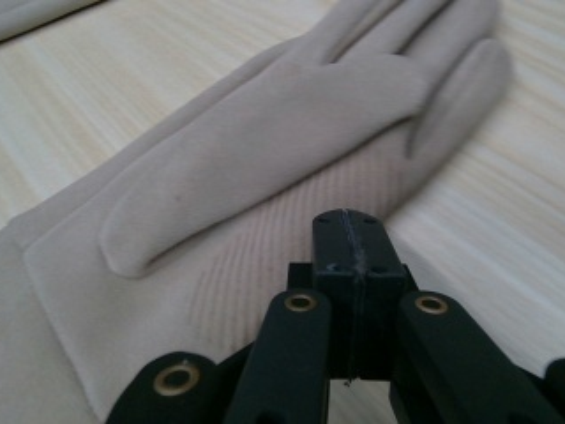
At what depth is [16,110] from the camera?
0.171 meters

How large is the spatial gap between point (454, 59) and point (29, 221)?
6.00 inches

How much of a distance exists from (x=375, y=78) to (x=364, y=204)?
3.5 cm

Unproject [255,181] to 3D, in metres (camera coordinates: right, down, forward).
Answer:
(-0.007, -0.008, 0.102)

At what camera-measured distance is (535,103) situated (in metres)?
0.128

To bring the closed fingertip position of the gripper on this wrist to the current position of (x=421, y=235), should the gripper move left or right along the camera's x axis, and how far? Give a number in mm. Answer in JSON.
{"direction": "right", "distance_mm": 27}

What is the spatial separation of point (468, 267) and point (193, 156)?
8.4cm

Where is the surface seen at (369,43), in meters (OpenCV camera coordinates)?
(0.030, -0.057, 0.129)

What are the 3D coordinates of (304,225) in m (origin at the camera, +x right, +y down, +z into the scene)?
(0.006, 0.003, 0.099)

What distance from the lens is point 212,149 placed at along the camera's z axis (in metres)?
0.102

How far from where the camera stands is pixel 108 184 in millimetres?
129

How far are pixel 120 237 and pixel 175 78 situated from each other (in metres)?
0.084

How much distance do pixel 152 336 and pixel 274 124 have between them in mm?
62

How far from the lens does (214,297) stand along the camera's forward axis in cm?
9.6

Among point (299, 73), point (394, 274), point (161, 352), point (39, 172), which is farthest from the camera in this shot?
point (39, 172)

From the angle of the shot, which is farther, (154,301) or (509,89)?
(509,89)

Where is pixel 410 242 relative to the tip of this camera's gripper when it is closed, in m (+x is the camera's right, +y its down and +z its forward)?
(0.023, 0.003, 0.002)

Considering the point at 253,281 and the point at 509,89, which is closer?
the point at 253,281

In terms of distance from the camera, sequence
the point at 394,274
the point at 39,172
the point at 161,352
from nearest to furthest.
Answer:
the point at 394,274 < the point at 161,352 < the point at 39,172

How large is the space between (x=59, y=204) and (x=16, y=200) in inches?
1.00

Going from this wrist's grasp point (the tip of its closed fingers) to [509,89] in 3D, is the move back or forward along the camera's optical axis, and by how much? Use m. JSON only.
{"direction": "forward", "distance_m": 0.019}

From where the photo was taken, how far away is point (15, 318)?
0.349 ft

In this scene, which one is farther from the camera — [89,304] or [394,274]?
[89,304]

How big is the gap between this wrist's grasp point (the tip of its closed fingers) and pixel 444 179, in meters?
0.040

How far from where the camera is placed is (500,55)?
118 mm

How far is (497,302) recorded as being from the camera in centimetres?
10.4

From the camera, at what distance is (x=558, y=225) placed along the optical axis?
109 millimetres
